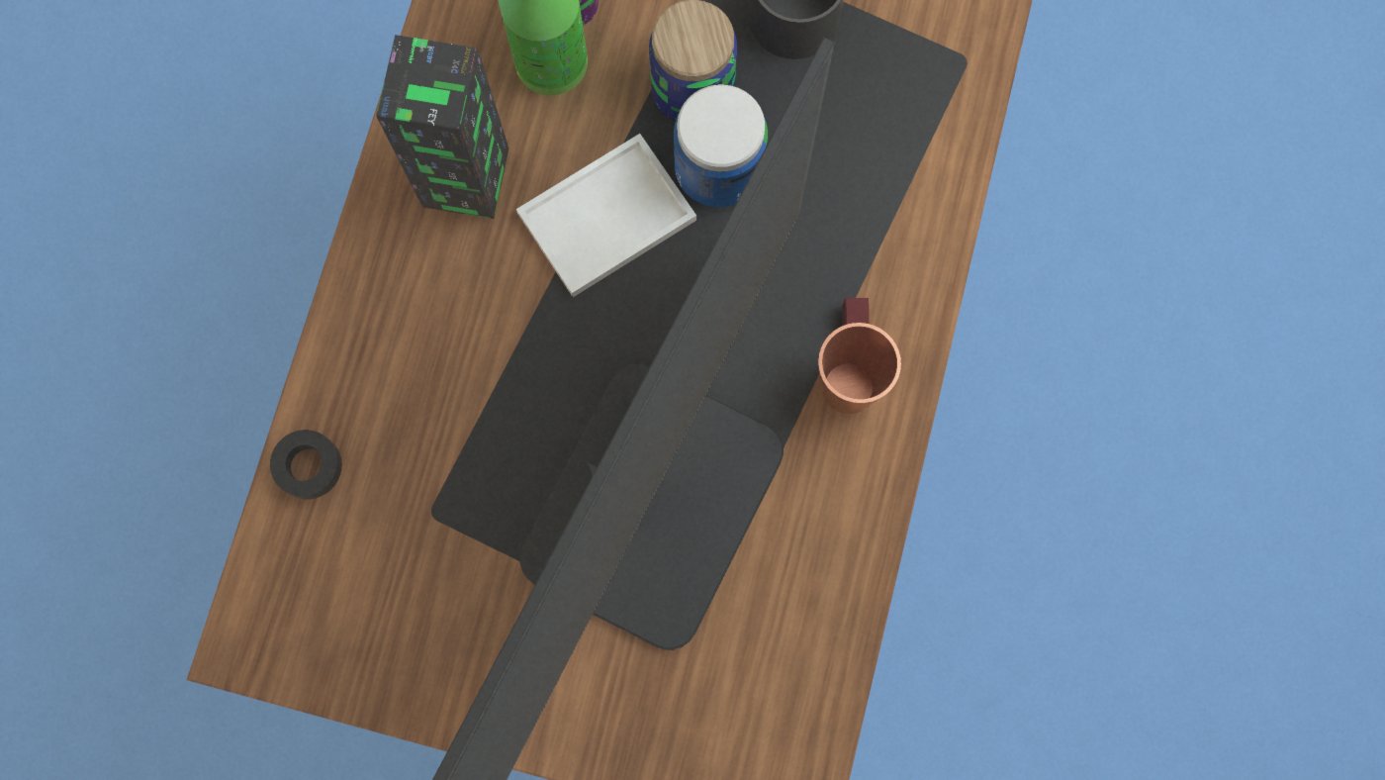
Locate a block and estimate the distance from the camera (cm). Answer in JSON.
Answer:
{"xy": [855, 311], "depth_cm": 137.7}

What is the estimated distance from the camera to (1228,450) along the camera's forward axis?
2145 millimetres

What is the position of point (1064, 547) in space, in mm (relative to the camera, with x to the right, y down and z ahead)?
(513, 217, 2115)

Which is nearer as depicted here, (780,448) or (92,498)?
(780,448)

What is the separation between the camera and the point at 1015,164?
88.11 inches

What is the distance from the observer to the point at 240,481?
2.13 m

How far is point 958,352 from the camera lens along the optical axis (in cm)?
217.6

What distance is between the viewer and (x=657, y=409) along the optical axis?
40.52 inches

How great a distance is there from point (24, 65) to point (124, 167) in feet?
0.74

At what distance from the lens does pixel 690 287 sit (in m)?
1.41

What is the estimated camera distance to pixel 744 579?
53.31 inches

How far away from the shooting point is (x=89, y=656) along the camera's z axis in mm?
2082

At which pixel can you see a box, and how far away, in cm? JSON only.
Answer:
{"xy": [444, 125], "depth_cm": 121.7}

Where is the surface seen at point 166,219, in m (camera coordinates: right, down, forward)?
(-0.760, -0.247, 2.220)

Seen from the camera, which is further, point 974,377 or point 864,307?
point 974,377

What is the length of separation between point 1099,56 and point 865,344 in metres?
1.13

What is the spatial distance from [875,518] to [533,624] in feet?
1.63

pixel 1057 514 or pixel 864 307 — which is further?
pixel 1057 514

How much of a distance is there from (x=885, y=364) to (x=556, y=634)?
0.41 meters
